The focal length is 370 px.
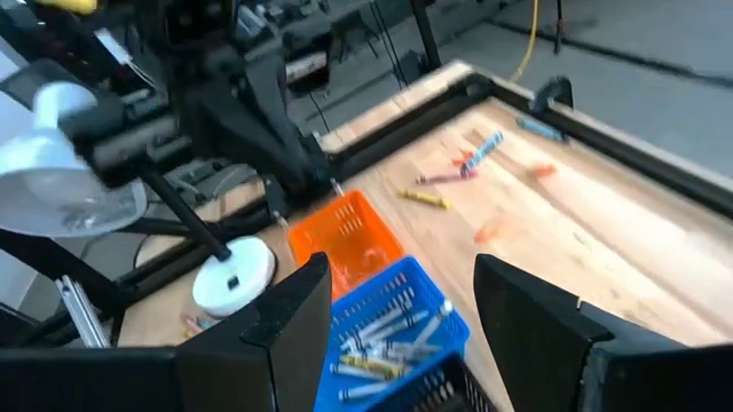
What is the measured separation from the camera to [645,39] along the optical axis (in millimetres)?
2000

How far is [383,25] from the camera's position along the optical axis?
330.6 cm

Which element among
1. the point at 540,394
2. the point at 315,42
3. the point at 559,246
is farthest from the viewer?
the point at 559,246

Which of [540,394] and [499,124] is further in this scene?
[499,124]

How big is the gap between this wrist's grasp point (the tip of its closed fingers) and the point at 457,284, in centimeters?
32.4

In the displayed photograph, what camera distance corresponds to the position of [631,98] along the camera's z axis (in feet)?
5.640

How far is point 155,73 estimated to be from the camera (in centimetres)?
22.1

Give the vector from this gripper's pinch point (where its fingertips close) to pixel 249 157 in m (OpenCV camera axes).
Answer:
(-0.087, -0.049, 0.120)

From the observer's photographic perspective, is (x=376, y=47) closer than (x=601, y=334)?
No

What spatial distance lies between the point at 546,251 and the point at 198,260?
530mm

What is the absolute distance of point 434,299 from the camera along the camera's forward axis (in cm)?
36.5

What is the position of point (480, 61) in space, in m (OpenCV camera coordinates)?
(0.727, -0.987, 2.520)

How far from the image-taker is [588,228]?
40.1cm

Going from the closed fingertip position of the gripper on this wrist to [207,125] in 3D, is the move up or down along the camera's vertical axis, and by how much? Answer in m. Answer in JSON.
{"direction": "up", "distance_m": 0.067}

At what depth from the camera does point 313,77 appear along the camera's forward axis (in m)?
0.293

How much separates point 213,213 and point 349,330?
454 millimetres

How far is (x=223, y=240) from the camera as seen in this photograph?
60.2cm

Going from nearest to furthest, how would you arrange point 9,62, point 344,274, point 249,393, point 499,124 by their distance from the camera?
point 249,393 → point 344,274 → point 499,124 → point 9,62

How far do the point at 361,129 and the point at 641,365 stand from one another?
2.334 ft

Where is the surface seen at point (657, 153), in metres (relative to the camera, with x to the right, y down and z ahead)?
(0.322, -0.059, 0.416)

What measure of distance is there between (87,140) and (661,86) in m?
2.183

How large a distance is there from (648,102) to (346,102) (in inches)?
74.69

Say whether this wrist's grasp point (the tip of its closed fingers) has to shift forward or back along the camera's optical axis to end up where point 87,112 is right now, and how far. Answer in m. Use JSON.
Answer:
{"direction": "forward", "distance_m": 0.091}

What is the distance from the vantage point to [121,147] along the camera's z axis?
0.214 meters

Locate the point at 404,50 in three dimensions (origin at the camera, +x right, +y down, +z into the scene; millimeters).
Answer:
(258, -1283, 3062)

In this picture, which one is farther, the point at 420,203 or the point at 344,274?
the point at 420,203

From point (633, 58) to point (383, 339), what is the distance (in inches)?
87.91
